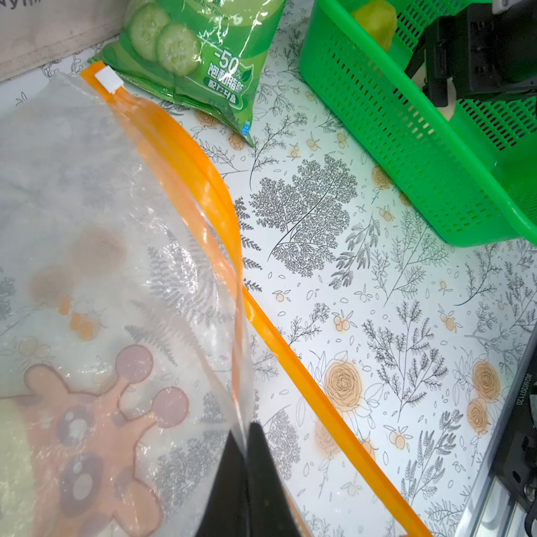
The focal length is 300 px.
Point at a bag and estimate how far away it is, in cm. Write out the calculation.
Position in the image: (190, 49)
Opposite edges: (119, 38), (262, 71)
Size in pixels = sqrt((262 - 119)**2 + (71 - 38)**2) = 147 px
Actual size ~ 12.4 cm
Distance = focal length * actual size / size in pixels = 300 * 12.4 / 147 = 25.3 cm
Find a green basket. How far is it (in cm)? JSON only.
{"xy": [524, 159], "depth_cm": 42.3}
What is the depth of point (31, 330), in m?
0.21
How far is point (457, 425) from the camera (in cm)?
30.0
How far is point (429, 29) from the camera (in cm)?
27.9
